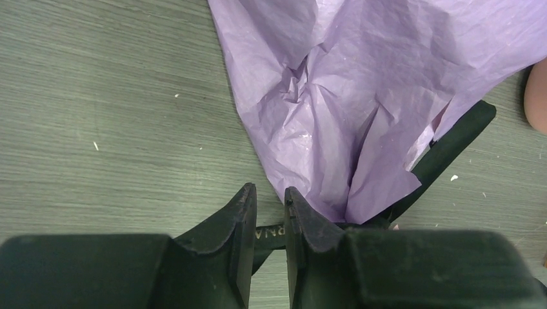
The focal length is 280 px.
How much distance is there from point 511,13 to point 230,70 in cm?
16.7

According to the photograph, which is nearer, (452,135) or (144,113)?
(144,113)

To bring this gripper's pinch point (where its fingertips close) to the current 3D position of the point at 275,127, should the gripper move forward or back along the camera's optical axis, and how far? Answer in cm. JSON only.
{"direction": "forward", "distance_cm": 4.8}

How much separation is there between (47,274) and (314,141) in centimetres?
18.7

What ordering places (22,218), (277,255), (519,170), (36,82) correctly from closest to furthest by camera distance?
(36,82) < (22,218) < (277,255) < (519,170)

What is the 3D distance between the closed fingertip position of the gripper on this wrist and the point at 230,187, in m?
0.102

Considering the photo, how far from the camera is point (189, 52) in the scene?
0.204 meters

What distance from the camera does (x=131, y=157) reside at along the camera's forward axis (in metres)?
0.214

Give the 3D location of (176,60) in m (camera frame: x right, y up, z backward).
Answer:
(-0.071, 0.070, -0.203)

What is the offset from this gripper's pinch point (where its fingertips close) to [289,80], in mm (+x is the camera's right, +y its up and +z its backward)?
(13, 68, -37)

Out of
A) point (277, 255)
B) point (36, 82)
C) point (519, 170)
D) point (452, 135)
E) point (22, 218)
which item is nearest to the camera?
point (36, 82)

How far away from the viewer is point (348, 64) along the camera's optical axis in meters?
0.194

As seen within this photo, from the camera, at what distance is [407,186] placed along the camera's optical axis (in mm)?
205

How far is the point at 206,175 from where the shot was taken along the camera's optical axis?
0.235 meters

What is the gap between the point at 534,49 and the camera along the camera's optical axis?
16.5cm

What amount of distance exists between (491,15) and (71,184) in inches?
11.28

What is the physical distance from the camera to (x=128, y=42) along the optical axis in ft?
0.627

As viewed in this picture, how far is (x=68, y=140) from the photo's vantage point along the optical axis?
0.647 feet

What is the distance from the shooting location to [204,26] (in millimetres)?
202

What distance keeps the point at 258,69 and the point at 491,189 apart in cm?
34.4

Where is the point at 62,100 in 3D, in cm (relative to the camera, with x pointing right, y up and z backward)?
(-14.5, 3.9, -18.9)

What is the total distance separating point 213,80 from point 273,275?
0.201 metres

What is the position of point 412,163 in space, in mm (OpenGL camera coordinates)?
(114, -6, -227)

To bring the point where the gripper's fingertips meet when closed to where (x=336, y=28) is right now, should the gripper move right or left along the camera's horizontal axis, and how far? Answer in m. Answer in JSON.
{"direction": "right", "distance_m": 0.038}

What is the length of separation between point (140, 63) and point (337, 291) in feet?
0.677

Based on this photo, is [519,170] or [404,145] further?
[519,170]

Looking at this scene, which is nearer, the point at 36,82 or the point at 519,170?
the point at 36,82
